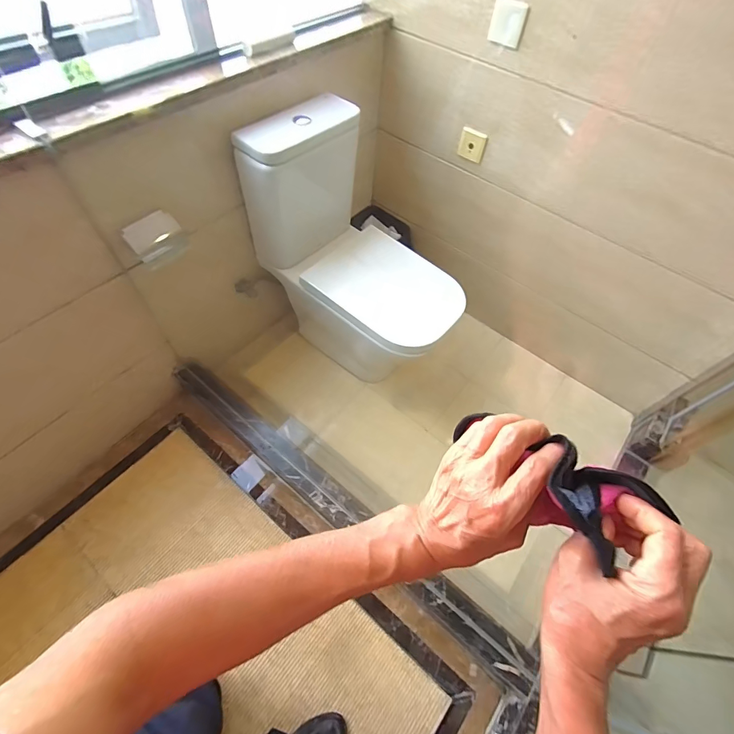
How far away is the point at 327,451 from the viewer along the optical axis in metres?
1.287

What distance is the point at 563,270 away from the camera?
4.498 feet

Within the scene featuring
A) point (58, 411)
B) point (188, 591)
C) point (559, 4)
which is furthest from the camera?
point (58, 411)

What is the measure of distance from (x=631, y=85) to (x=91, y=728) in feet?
4.291

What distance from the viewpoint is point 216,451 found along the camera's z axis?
130.8 centimetres

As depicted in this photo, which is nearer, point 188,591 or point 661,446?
point 188,591

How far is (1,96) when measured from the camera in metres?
0.715

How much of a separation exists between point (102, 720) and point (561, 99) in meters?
1.304

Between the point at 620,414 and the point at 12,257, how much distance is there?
1862 millimetres

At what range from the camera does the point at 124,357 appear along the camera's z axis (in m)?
1.123

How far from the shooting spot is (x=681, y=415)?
1.302 m

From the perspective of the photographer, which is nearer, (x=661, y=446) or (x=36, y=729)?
(x=36, y=729)

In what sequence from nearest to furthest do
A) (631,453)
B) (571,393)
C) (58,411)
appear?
(58,411) < (631,453) < (571,393)

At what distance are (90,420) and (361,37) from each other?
1.364 metres

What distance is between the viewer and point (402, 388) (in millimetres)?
1489

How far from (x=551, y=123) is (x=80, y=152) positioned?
3.613 feet

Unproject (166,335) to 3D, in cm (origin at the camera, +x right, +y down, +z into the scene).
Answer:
(-62.9, -9.9, 120.0)

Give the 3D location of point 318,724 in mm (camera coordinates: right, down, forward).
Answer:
(-113, 841, 899)

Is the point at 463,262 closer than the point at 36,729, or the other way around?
the point at 36,729

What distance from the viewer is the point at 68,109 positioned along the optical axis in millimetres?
706

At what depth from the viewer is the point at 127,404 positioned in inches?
48.30

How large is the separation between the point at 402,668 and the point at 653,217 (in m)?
1.400

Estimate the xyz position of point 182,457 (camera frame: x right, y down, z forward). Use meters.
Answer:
(-0.607, 0.297, 1.255)
